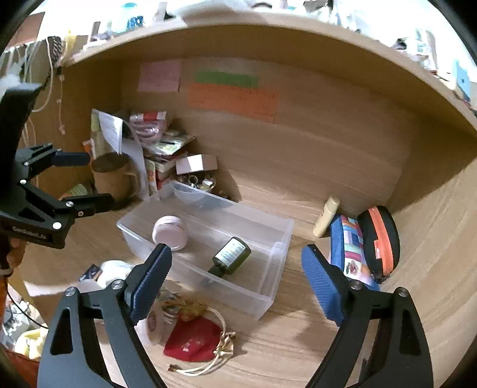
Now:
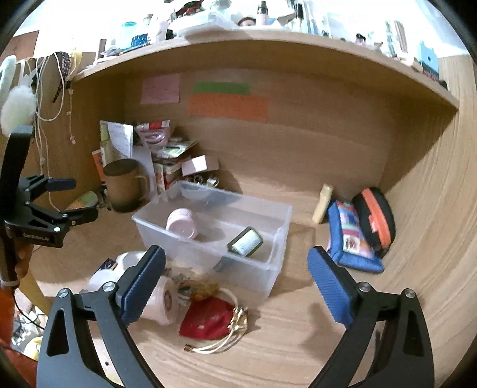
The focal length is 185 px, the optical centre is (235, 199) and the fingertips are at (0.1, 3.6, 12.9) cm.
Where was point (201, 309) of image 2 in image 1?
[187, 329]
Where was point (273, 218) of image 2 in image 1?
[271, 228]
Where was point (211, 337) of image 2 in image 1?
[195, 360]
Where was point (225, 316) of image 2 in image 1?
[211, 341]
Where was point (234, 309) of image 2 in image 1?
[221, 333]
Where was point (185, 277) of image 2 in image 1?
[171, 294]
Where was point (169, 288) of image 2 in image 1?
[154, 308]
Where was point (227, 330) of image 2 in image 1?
[212, 354]
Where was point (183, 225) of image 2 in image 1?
[171, 235]
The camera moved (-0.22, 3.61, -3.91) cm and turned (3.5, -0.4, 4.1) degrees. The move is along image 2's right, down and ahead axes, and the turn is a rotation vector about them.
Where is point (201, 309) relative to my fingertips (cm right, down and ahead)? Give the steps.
In image 1: (187, 329)
Lens distortion: too large to triangulate
Estimated depth ≈ 22.1 cm
Right of the camera ≈ -4.7 cm
Down from the camera ≈ 15.2 cm
Offset = (right, down, depth) - fingertips = (-4.7, 15.2, 22.1) - (0.1, 3.6, 12.9) = (-4.8, 11.6, 9.2) cm
Between the fingers? no
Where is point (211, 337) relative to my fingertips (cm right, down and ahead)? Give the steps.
In image 1: (195, 360)
Lens distortion: too large to triangulate
Estimated depth ≈ 18.6 cm
Right of the camera ≈ -3.1 cm
Down from the camera ≈ 17.6 cm
Offset = (right, down, depth) - fingertips = (-3.1, 17.6, 18.6) - (0.1, 3.6, 12.9) = (-3.2, 14.0, 5.7) cm
Between the fingers? no
